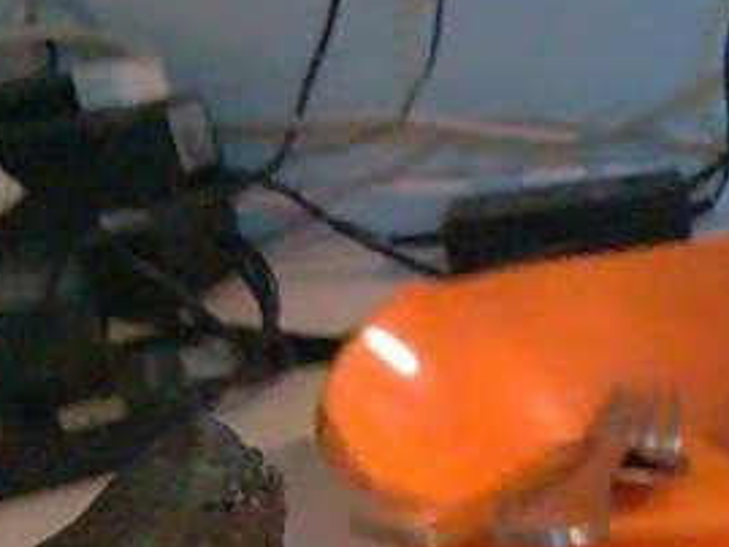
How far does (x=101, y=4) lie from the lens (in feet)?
2.260

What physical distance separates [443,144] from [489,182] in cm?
3.4

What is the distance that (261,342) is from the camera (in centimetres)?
50.2

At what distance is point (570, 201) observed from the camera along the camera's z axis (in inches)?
22.50

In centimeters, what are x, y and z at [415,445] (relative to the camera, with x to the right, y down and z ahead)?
(1.5, 4.9, 30.8)

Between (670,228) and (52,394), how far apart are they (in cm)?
31.3

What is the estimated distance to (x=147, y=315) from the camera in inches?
22.27

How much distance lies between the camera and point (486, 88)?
616mm

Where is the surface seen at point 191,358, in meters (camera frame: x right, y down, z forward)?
(-0.078, 0.041, 0.524)

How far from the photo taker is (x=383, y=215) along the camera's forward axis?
654 millimetres

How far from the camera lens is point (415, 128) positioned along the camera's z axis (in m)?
0.638

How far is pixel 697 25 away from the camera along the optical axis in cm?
56.1

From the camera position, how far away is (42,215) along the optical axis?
598mm

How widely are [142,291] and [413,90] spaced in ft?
0.614

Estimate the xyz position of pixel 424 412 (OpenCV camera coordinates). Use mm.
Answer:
(18, 42, 327)

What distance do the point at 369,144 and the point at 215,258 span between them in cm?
11.0

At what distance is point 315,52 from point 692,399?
367 millimetres
